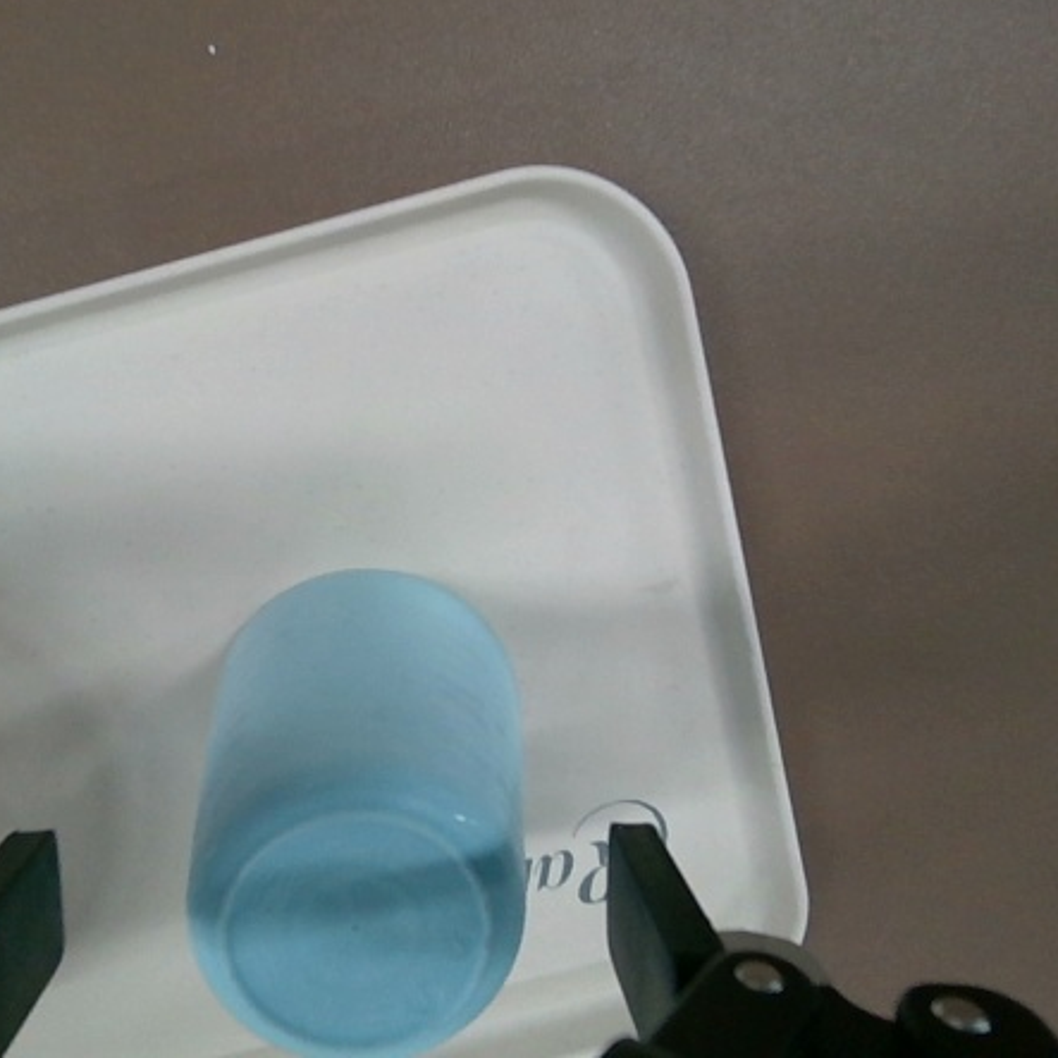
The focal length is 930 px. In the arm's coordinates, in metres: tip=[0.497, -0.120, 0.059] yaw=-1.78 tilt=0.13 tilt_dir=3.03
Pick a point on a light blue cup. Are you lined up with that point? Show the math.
Light blue cup: at (354, 880)
Where the gripper would land: (338, 845)
Offset right in the picture ≈ 0.004 m
Offset up in the picture ≈ 0.010 m (measured in the arm's xy plane; from this camera angle, the point appears below the landing spot)
Picture right, in the arm's axes = (cos(yaw), sin(yaw)) = (cos(-1.78), sin(-1.78)) = (-0.208, -0.978)
Picture up, in the arm's axes = (-sin(yaw), cos(yaw)) = (0.978, -0.208)
Move = offset right × picture right + offset up × picture up = 0.004 × (-0.208, -0.978) + 0.010 × (0.978, -0.208) = (0.009, -0.006) m
New position = tip + move = (0.497, -0.120) + (0.009, -0.006) = (0.506, -0.126) m
Length of the move = √(0.009² + (-0.006)²) = 0.011 m
Lined up (within 0.02 m)? 0.011 < 0.02, so yes
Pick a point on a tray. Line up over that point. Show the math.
Tray: at (32, 509)
Where the gripper would land: (338, 845)
Offset right in the picture ≈ -0.074 m
Offset up in the picture ≈ 0.047 m
Picture right, in the arm's axes = (cos(yaw), sin(yaw)) = (cos(-1.78), sin(-1.78)) = (-0.208, -0.978)
Picture up, in the arm's axes = (-sin(yaw), cos(yaw)) = (0.978, -0.208)
Move = offset right × picture right + offset up × picture up = -0.074 × (-0.208, -0.978) + 0.047 × (0.978, -0.208) = (0.061, 0.063) m
New position = tip + move = (0.497, -0.120) + (0.061, 0.063) = (0.558, -0.057) m
Length of the move = √(0.061² + 0.063²) = 0.088 m
Lined up before the move (within 0.02 m)? 0.088 ≥ 0.02, so no
